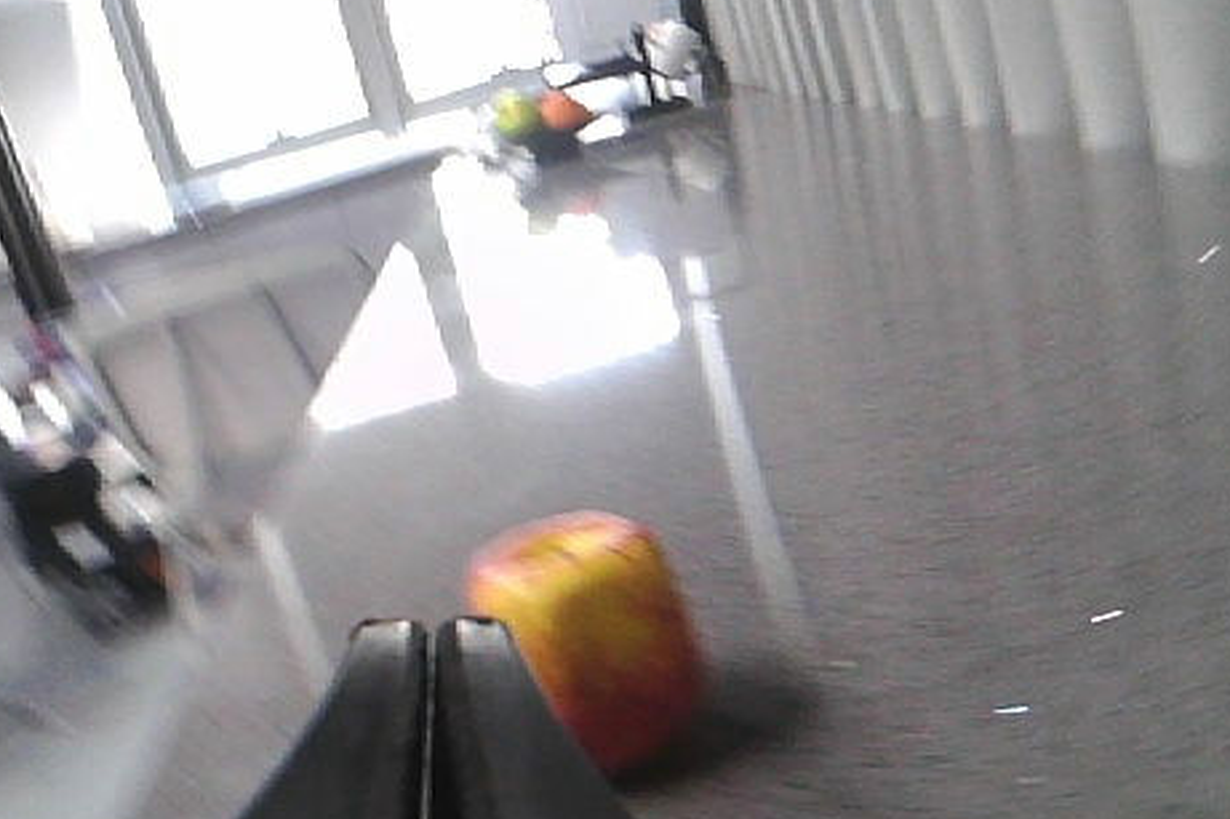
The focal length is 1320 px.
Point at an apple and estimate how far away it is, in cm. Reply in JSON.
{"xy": [580, 585], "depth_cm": 37.1}
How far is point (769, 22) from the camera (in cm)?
235.0
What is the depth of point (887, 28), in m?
1.656
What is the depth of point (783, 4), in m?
2.199
